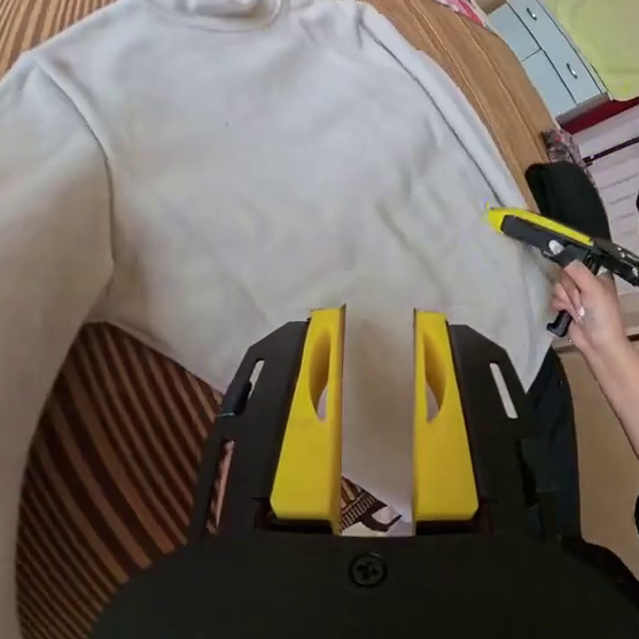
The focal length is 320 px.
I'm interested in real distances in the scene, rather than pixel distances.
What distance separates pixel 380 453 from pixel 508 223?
0.54 metres

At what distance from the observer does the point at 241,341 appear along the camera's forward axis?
332 millimetres

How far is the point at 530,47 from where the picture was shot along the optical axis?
1994mm

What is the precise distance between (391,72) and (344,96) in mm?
205

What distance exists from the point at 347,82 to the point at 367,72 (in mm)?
84

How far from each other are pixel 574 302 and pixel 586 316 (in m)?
0.04

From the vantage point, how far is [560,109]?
6.838 feet

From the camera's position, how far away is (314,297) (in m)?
0.38

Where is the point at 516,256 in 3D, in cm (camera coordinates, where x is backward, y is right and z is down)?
(-64.8, 45.3, -15.0)

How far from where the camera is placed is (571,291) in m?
0.51

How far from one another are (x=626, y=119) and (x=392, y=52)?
11.855 ft

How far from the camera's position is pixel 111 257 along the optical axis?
0.29 m

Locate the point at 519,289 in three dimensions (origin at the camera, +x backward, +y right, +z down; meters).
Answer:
(-0.624, 0.439, -0.067)

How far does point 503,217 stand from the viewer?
1.975 feet

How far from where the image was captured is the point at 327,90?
0.48 metres

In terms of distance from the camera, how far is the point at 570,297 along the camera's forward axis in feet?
1.68

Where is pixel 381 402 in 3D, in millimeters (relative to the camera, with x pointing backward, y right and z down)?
(-400, 77, 106)

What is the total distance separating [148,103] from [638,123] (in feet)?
13.79
